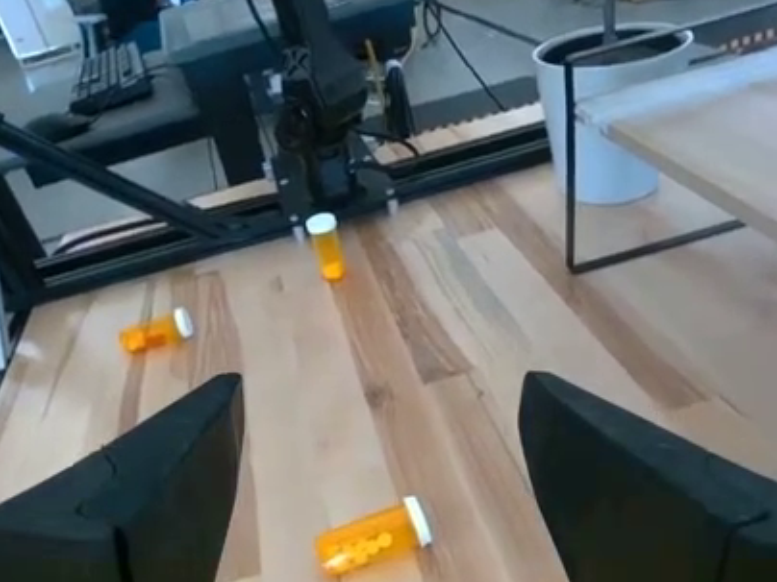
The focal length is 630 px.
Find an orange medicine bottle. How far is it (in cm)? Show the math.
Pixel: (389, 533)
Edges: (319, 563), (424, 518)
Span in pixels = sqrt((424 - 319)^2 + (563 - 518)^2) = 114 px
Real span: about 6.3 cm
Depth = focal length * real span / span in pixels = 630 * 6.3 / 114 = 34.8 cm
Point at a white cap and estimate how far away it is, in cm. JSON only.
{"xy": [410, 500], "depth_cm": 35.2}
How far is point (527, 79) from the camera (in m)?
3.20
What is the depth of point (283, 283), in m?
0.62
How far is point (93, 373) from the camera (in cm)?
56.8
